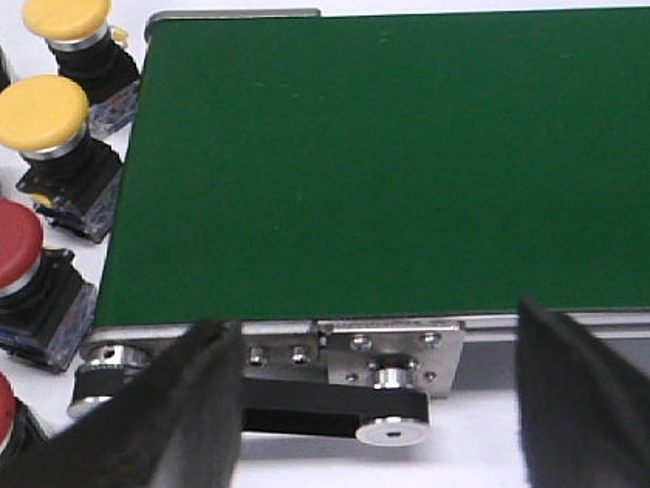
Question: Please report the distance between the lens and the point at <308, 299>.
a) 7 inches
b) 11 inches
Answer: b)

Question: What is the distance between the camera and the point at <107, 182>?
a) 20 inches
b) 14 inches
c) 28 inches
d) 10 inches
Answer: b)

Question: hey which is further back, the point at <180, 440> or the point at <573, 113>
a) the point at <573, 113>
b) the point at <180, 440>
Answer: a)

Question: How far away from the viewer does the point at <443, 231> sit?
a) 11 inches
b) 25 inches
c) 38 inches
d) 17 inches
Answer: a)

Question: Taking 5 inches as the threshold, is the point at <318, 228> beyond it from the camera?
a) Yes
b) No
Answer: a)

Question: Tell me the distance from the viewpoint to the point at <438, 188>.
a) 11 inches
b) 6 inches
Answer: a)

